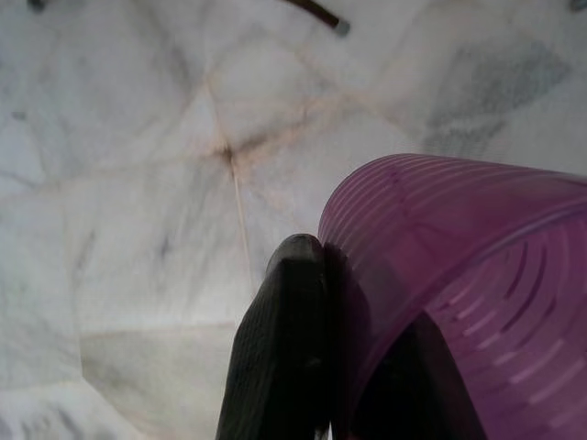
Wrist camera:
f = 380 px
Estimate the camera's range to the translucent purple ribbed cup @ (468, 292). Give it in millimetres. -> 126
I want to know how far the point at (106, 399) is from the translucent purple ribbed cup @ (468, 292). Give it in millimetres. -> 868
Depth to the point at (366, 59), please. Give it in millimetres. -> 670
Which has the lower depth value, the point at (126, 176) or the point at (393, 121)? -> point at (393, 121)
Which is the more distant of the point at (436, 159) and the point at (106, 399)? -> point at (106, 399)
